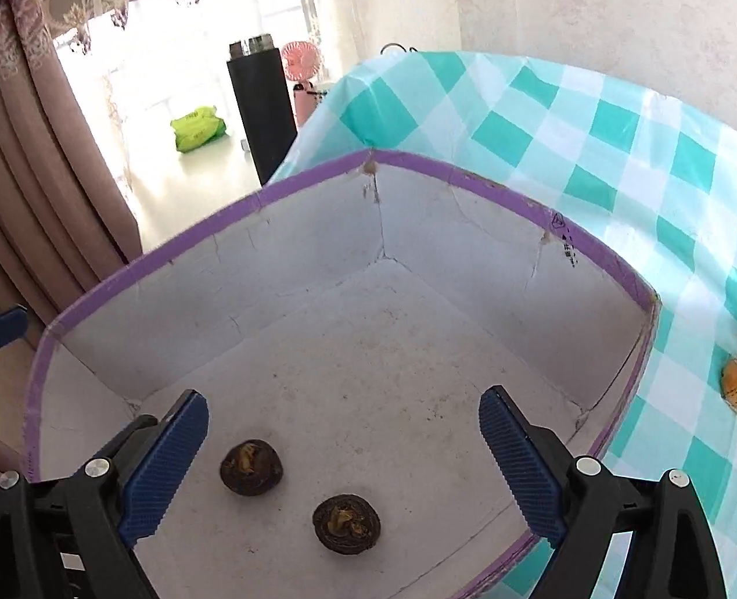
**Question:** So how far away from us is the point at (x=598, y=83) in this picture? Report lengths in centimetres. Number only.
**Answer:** 32.3

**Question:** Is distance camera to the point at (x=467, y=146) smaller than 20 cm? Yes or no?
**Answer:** No

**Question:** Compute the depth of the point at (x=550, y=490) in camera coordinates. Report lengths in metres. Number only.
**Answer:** 0.065

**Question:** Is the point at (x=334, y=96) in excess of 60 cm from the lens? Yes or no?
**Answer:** No

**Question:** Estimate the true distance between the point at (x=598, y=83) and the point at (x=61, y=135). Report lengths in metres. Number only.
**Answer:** 0.827

